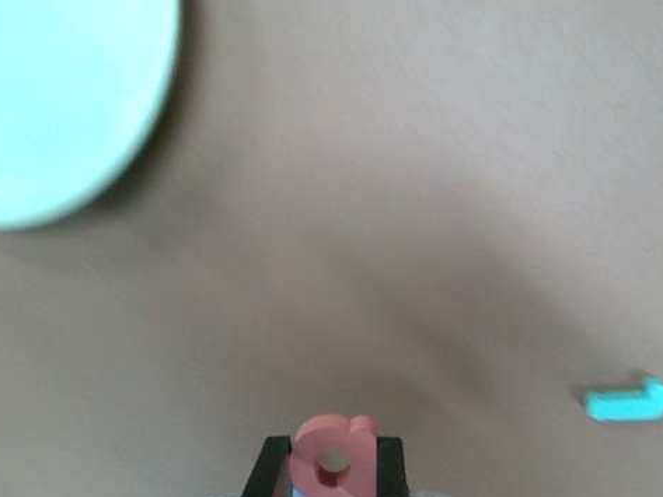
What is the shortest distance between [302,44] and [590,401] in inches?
7.76

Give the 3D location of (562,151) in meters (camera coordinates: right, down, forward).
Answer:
(0.094, -0.039, 0.216)

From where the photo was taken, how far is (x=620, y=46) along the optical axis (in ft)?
0.673

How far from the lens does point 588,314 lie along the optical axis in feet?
0.735

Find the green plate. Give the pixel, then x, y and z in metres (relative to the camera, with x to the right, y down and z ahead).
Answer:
[24,62], at (-0.141, -0.086, 0.261)

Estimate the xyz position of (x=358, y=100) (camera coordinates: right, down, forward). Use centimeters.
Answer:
(1.2, -6.3, 23.3)

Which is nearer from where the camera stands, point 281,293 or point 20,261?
point 281,293

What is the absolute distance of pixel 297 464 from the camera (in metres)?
0.155

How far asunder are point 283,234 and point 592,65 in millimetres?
147

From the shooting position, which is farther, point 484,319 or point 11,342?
point 11,342

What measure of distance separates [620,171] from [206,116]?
0.586ft

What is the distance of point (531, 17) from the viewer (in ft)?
0.693

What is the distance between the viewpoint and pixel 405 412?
0.822 ft

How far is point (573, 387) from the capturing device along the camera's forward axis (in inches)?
9.06

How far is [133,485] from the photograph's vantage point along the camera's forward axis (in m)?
0.293

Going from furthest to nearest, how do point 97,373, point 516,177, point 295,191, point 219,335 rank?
point 97,373 > point 219,335 > point 295,191 > point 516,177

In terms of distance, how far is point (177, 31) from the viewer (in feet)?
0.810

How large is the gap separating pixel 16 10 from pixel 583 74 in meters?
0.251
